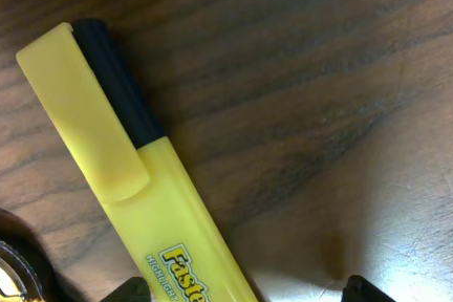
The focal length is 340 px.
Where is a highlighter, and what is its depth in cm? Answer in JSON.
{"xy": [73, 66], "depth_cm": 8.5}
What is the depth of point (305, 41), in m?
0.09
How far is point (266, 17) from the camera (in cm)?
8.6
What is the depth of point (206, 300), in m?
0.10
